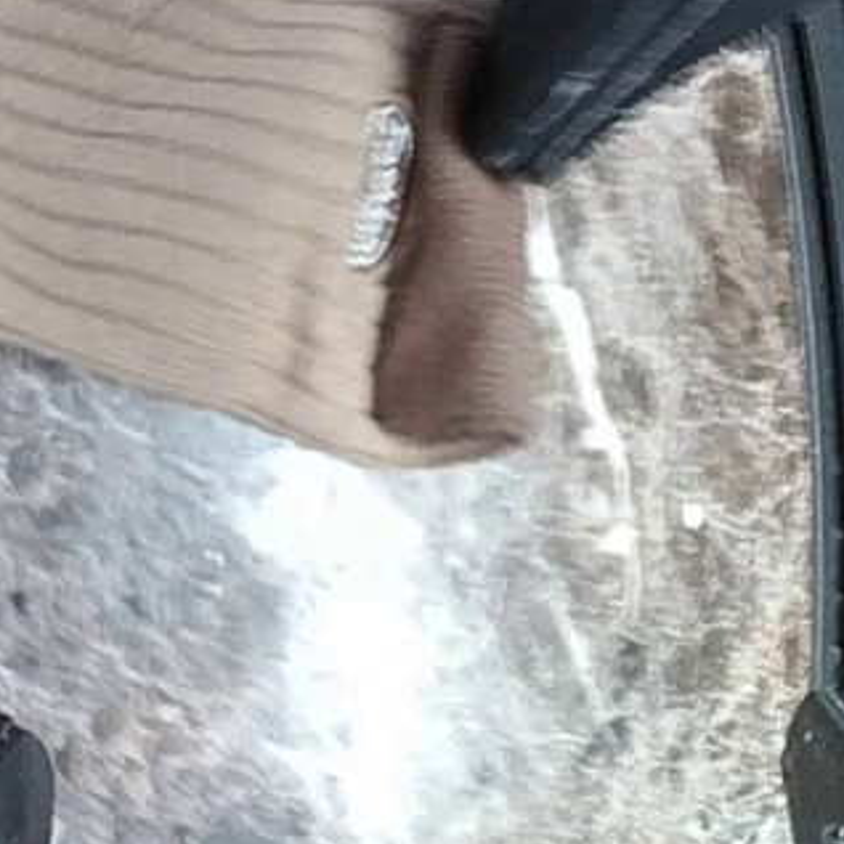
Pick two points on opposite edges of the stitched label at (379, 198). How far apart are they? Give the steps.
Physical size ≈ 2.6 cm
Opposite edges: (368, 270), (394, 107)
Size in the image = √((394 - 368)² + (270 - 107)²) = 165 px
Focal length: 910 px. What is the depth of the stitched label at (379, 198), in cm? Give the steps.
Depth = focal length · physical size / size in the image = 910 · 2.6 / 165 = 14.3 cm
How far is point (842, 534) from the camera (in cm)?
20.6
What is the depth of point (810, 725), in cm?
8.7
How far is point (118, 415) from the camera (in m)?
0.13
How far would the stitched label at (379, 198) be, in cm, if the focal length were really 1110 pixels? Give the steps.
Depth = focal length · physical size / size in the image = 1110 · 2.6 / 165 = 17.5 cm
